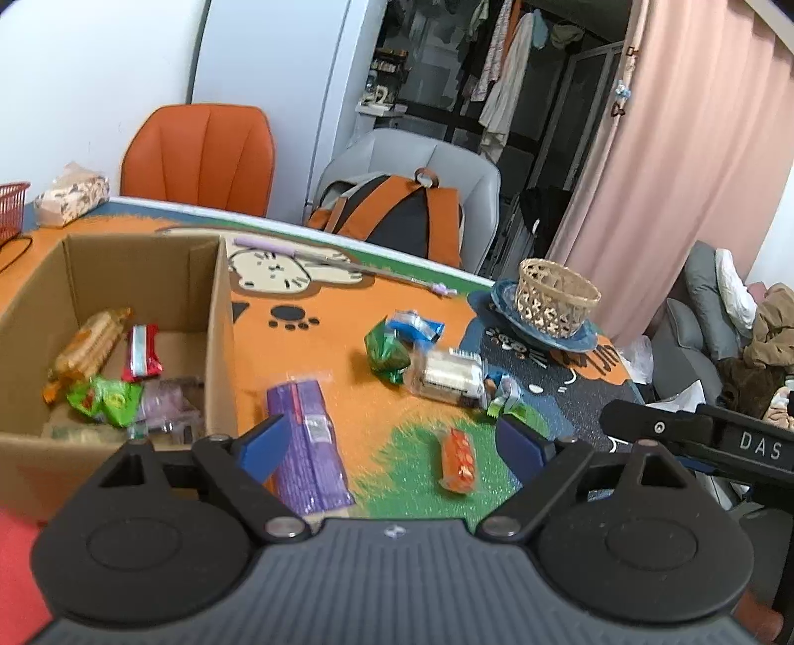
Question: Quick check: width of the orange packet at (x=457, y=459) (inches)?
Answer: Roughly 1.0 in.

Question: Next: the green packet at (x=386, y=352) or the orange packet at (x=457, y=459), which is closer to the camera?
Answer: The orange packet.

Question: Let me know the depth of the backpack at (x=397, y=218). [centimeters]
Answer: Roughly 79.6 cm.

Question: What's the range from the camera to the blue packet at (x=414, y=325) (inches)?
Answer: Roughly 14.6 in.

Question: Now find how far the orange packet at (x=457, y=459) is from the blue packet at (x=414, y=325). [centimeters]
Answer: Roughly 15.8 cm.

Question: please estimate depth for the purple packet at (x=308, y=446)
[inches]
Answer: Roughly 8.8 in.

